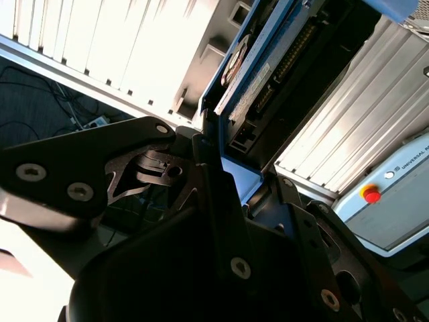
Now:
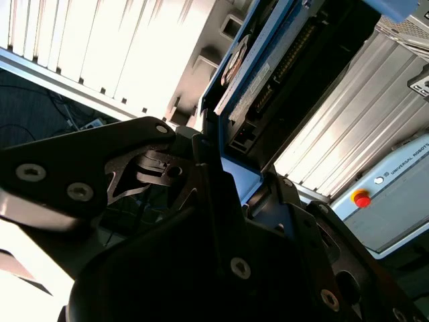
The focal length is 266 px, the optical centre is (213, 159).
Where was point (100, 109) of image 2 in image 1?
[105, 100]
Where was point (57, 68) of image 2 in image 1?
[63, 58]
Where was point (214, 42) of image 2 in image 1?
[223, 31]
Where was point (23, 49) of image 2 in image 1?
[29, 39]
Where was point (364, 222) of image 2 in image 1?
[373, 218]
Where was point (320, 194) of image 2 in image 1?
[328, 190]
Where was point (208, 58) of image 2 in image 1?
[216, 47]
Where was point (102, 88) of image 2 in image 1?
[108, 80]
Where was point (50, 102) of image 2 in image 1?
[54, 99]
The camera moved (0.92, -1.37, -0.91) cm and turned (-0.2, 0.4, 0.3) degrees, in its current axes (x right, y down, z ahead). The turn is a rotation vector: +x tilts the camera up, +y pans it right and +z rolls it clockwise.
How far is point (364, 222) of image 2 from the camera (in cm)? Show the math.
In image 1: (373, 218)
Lens distortion: small
With the camera's turn undone = (373, 218) rotated by (0.2, -0.4, -0.3) degrees = (371, 216)
Disparity in x = 371 - 364 = 7 px, too small to triangulate
Depth: about 58.8 cm
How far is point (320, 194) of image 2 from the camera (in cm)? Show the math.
In image 1: (328, 190)
Lens distortion: small
With the camera's turn undone = (328, 190) rotated by (0.2, -0.4, -0.3) degrees = (326, 188)
Disparity in x = 326 - 320 = 6 px, too small to triangulate
Depth: about 59.3 cm
